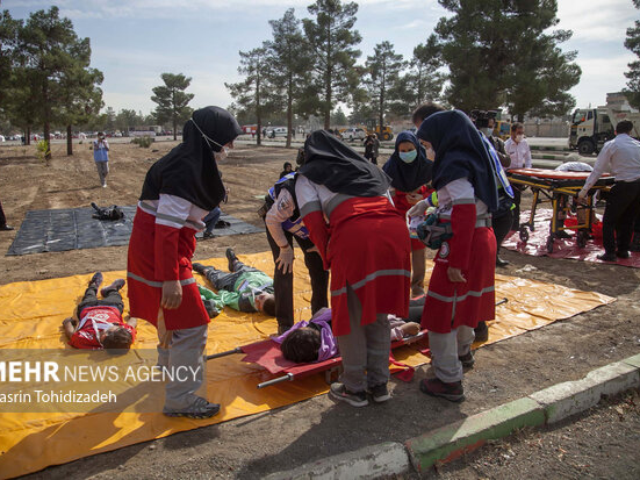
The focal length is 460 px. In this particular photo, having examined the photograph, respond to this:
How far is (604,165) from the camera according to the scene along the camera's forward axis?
626 centimetres

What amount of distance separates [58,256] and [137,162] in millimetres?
19960

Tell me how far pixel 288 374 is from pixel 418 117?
2.46 m

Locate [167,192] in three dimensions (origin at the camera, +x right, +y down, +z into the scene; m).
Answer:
(-0.84, -0.26, 2.50)

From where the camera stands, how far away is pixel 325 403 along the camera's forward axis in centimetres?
309

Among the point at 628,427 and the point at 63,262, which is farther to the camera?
the point at 63,262

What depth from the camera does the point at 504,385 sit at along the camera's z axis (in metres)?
3.35

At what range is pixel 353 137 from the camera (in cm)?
4406

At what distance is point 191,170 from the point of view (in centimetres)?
254

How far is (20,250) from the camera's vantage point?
710cm

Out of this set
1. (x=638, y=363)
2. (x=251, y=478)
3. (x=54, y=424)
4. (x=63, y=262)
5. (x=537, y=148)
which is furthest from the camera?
(x=537, y=148)

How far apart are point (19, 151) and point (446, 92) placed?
98.7 ft

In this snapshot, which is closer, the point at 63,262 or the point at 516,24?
the point at 63,262

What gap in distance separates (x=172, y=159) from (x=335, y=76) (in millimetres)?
31267

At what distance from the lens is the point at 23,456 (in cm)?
249

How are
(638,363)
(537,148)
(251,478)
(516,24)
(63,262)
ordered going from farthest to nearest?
(537,148)
(516,24)
(63,262)
(638,363)
(251,478)

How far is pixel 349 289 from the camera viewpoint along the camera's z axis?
279 centimetres

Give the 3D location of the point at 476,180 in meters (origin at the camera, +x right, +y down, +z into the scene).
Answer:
(0.98, -0.37, 2.87)

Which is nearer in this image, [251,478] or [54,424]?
[251,478]

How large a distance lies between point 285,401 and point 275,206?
1371mm

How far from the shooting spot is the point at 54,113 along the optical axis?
2474 cm

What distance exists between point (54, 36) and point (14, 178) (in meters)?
10.8

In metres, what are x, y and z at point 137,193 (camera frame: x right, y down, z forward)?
(-5.67, -1.44, 14.00)
